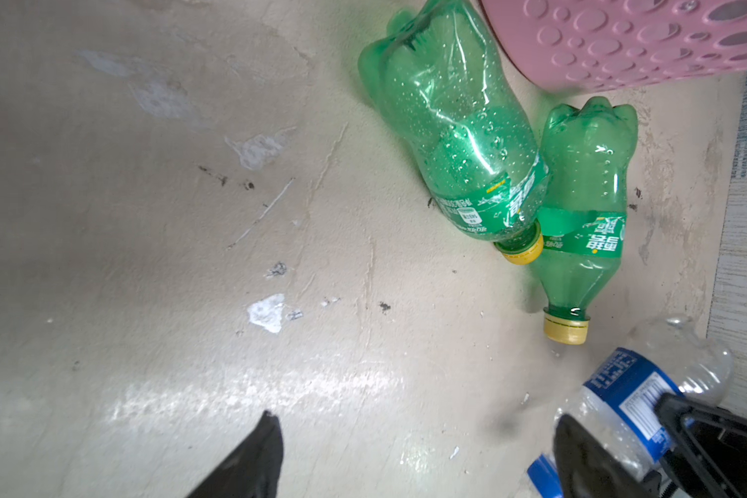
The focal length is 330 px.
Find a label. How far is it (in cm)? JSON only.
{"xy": [630, 383], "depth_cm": 22.7}
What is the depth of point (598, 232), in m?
0.221
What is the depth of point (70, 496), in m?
0.124
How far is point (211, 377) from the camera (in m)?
0.148
